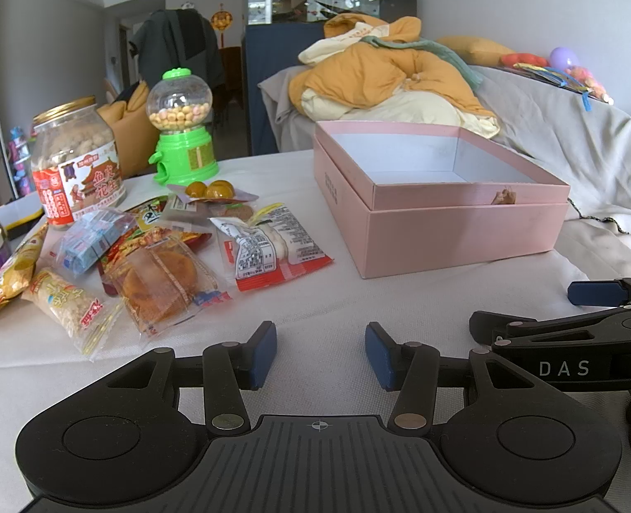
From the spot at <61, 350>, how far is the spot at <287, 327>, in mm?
roughly 153 millimeters
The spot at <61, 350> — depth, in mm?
The spot at <61, 350> sits about 144 millimeters away.
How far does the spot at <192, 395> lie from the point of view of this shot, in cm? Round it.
Around 13 centimeters.
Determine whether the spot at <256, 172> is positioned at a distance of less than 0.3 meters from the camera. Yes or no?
no
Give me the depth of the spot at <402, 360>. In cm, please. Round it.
Estimated at 10 centimeters.
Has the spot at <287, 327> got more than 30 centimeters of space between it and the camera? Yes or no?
no
